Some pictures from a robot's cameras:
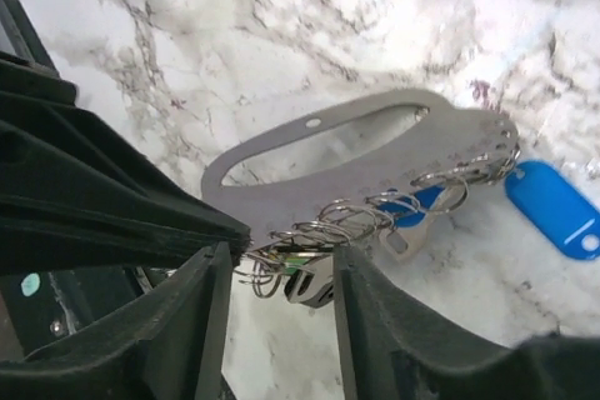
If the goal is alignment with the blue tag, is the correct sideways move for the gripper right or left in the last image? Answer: right
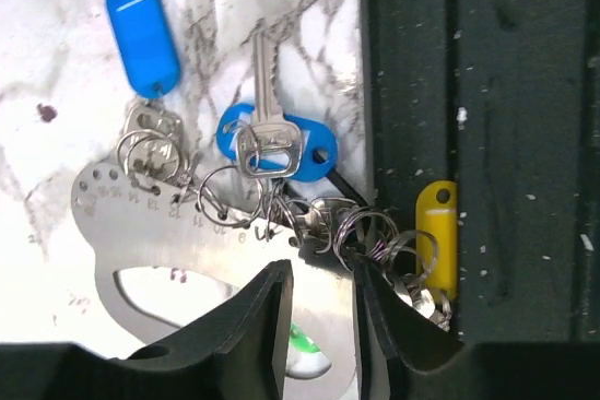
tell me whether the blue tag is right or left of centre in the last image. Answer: left
